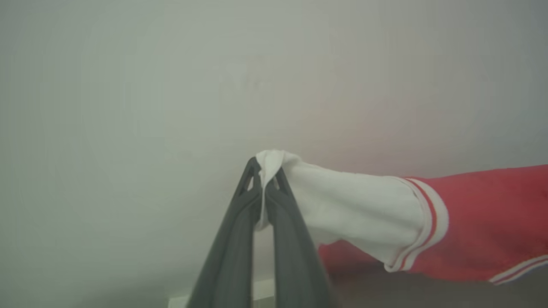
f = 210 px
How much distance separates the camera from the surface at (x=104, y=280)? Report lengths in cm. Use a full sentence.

The surface at (x=104, y=280) sits 40 cm from the camera.

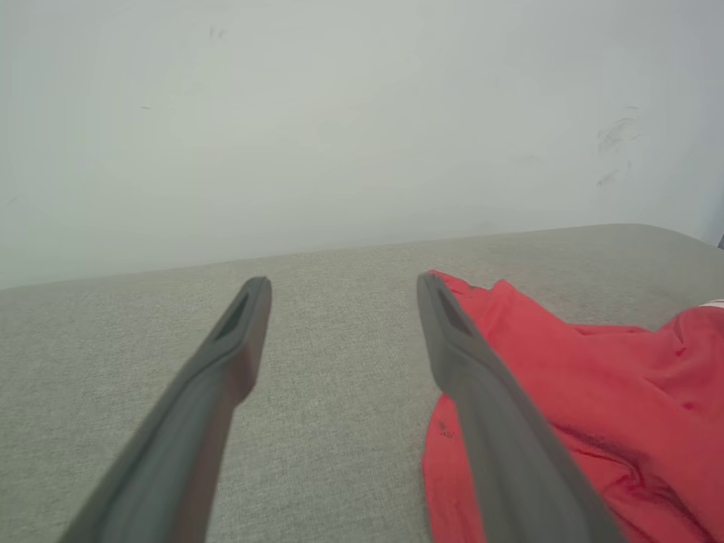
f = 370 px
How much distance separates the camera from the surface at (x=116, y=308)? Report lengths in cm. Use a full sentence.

The surface at (x=116, y=308) sits 35 cm from the camera.

